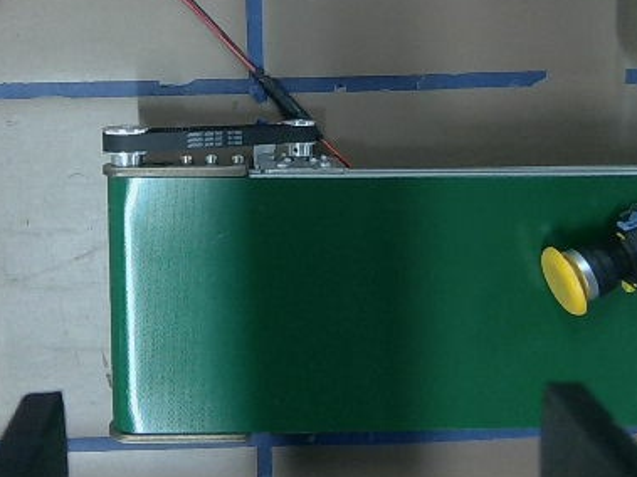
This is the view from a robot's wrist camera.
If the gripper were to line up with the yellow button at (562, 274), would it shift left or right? Right
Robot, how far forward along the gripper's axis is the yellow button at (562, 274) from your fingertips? About 10.5 in
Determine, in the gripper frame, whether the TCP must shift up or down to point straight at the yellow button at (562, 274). Down
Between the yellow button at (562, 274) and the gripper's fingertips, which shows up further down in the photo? The gripper's fingertips
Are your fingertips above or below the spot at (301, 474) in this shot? Above
